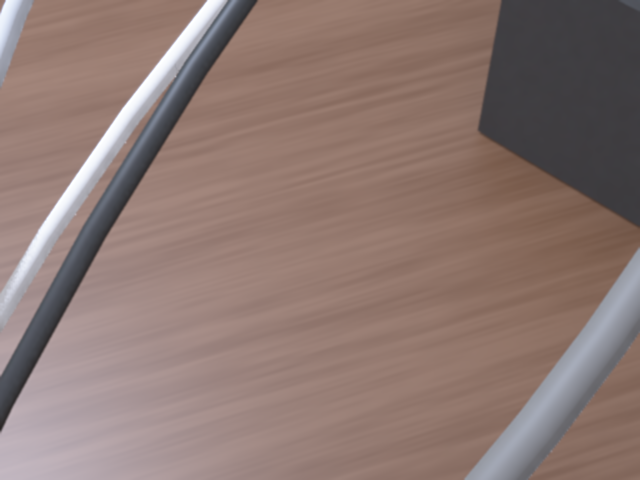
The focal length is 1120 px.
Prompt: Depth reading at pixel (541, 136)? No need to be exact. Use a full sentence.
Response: The camera is separated from pixel (541, 136) by 19in.

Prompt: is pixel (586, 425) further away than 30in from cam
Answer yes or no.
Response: No.

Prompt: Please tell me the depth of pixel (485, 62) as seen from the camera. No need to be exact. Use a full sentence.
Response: The camera is separated from pixel (485, 62) by 21in.

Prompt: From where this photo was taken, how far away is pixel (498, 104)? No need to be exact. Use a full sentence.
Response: The z-distance from the camera to pixel (498, 104) is 20in.

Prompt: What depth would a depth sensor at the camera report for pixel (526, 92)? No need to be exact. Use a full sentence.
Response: Pixel (526, 92) is at a depth of 19in.

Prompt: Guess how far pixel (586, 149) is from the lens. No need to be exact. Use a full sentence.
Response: Measured from the camera, pixel (586, 149) is 19in away.

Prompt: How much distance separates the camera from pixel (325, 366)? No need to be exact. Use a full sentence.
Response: The camera sees pixel (325, 366) at a depth of 18in.

